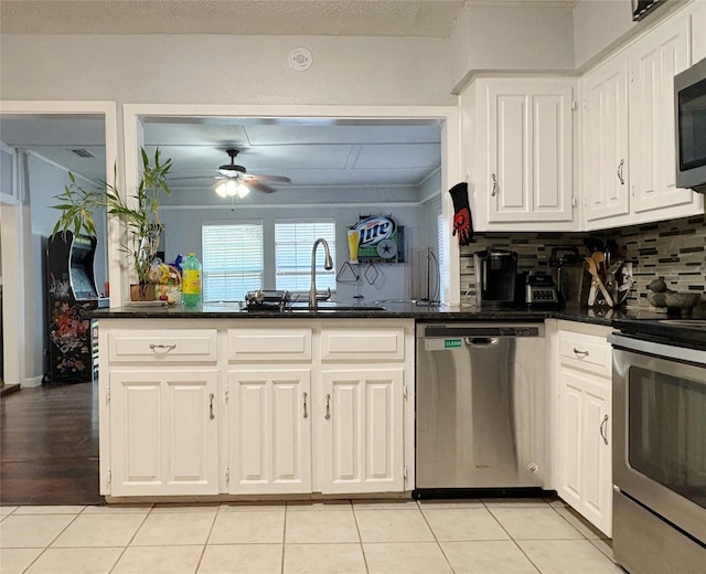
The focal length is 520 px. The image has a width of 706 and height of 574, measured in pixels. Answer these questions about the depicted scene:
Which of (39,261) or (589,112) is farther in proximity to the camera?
(39,261)

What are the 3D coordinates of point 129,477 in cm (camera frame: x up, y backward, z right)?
(-86, -237, -101)

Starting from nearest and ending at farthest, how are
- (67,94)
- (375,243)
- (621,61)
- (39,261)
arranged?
1. (621,61)
2. (67,94)
3. (39,261)
4. (375,243)

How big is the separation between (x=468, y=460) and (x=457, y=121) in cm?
180

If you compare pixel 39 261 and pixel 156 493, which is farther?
pixel 39 261

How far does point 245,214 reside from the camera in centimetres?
776

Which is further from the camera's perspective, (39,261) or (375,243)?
(375,243)

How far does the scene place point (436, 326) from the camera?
240cm

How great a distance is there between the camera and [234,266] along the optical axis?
7.80 m

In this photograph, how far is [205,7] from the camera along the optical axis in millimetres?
2600

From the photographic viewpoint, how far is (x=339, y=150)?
18.7 ft

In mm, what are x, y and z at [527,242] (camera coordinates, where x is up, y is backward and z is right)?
(257, -3004, 1004)

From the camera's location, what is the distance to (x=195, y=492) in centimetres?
237

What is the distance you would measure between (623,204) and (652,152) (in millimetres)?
268

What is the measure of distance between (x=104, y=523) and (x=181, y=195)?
6108mm

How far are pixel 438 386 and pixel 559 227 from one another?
1074 mm

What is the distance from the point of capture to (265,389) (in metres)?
2.37

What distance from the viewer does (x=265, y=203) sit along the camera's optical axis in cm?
774

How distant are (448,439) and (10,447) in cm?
277

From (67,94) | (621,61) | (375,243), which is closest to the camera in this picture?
(621,61)

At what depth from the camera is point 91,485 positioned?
2.67 metres

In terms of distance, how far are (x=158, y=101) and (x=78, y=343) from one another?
12.4ft

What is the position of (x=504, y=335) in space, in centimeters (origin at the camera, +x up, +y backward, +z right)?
(-22, -241, 70)
